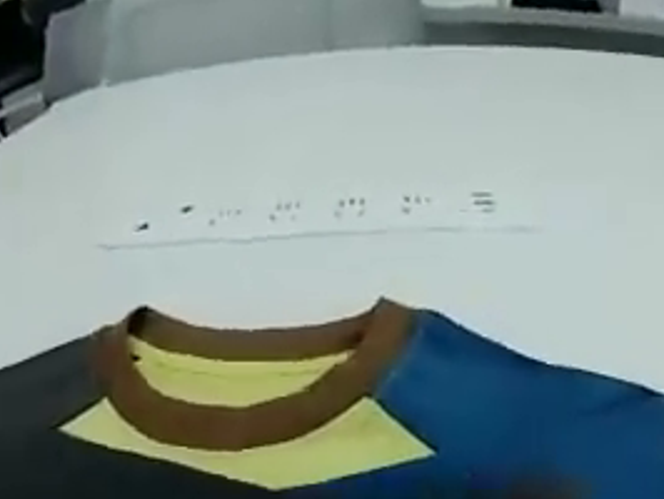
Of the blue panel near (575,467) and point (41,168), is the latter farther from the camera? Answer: Yes
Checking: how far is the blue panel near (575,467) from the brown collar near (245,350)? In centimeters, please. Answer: 14.2cm
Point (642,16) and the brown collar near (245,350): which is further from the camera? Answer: Point (642,16)
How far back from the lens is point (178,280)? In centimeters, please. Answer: 28.9cm
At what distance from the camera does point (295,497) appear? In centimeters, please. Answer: 15.7cm
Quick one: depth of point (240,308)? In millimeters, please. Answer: 259mm
